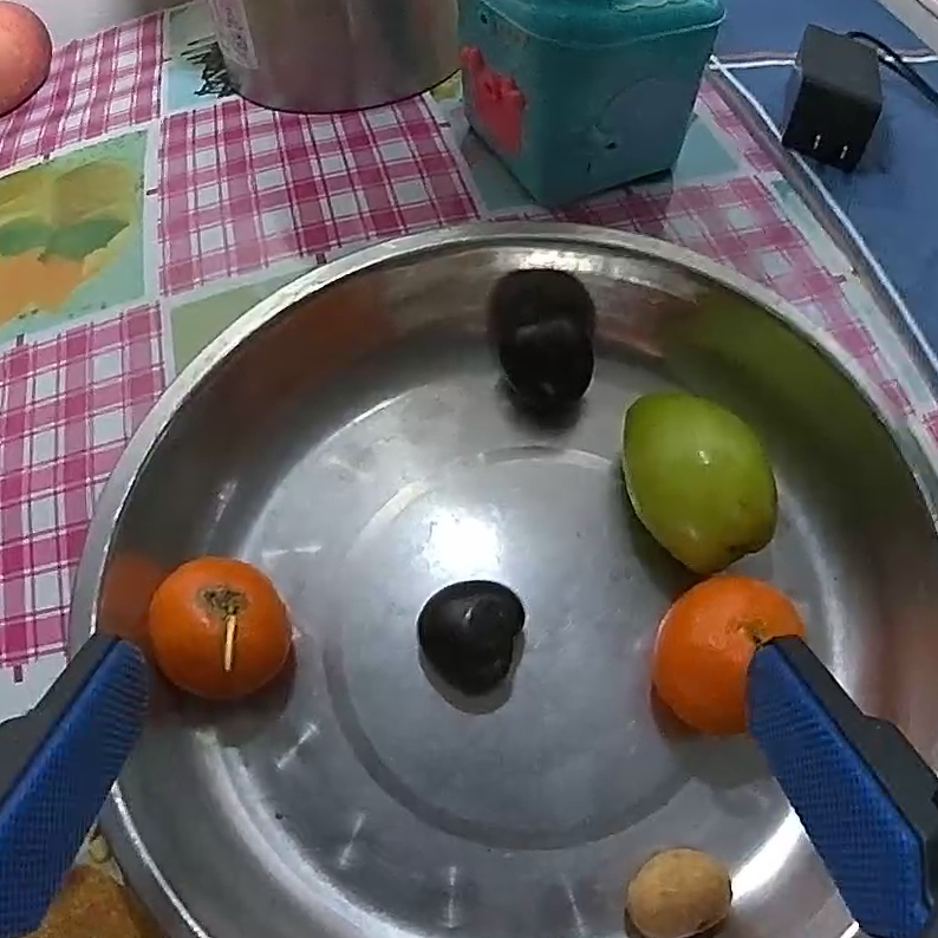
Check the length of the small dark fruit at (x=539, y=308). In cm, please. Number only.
4
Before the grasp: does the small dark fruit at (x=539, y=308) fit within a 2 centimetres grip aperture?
No
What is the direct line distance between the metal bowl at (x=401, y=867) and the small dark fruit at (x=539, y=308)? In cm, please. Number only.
16
